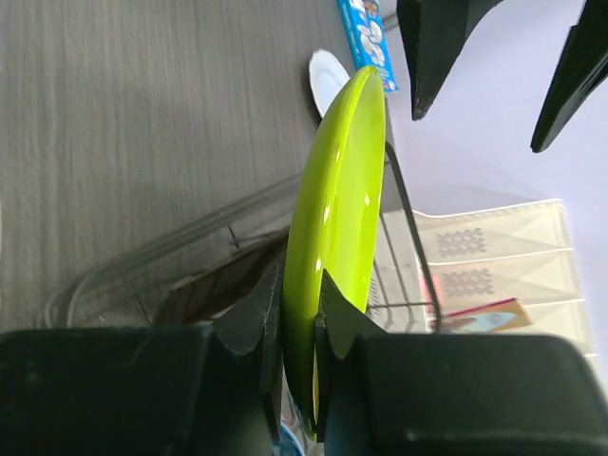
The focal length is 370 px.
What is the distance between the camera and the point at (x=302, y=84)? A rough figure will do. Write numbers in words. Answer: Fifty-three centimetres
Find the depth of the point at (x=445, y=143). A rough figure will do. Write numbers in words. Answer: Seventy-six centimetres
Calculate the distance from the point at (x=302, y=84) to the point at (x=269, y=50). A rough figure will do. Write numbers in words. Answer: Seven centimetres
